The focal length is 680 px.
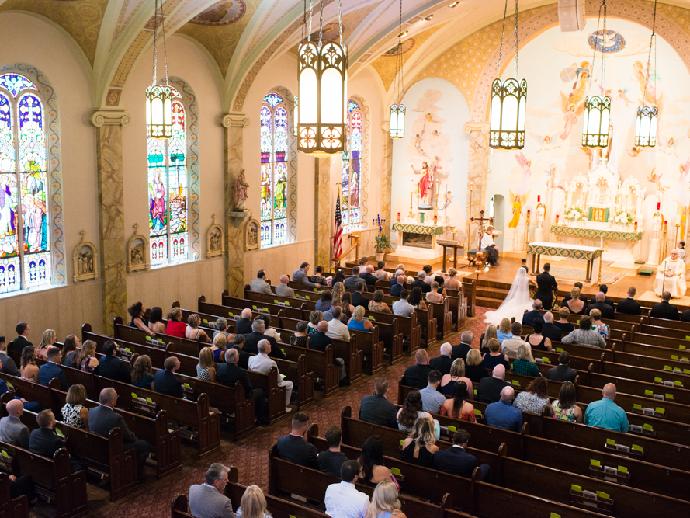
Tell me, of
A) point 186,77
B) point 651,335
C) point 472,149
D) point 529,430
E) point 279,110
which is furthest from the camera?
point 472,149

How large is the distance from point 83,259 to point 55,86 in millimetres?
3103

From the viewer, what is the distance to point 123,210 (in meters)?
12.9

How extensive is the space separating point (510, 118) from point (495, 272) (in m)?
10.5

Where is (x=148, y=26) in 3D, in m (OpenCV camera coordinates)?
(-3.53, -4.18, 12.12)

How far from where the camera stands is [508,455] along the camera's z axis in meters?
7.15

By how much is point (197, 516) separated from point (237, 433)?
3038mm

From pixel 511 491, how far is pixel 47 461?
4.31m

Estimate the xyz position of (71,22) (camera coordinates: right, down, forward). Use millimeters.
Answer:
(-4696, -4057, 11533)

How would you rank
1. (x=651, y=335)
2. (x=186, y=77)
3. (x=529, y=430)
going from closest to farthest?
1. (x=529, y=430)
2. (x=651, y=335)
3. (x=186, y=77)

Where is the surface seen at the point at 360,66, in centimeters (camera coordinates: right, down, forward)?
(41, -513, 1807)

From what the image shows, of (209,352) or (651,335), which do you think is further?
(651,335)

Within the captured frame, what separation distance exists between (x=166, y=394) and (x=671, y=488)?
18.3 feet

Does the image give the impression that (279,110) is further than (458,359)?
Yes

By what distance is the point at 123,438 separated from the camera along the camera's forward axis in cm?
711

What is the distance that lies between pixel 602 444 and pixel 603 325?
159 inches

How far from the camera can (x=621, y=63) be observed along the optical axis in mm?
19317

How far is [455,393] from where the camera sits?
7.46 meters

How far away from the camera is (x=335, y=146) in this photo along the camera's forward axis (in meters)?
5.17

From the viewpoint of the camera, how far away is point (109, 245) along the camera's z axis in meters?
12.7

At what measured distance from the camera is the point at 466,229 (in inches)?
826

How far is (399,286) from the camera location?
13611 mm

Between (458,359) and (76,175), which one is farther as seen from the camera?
(76,175)
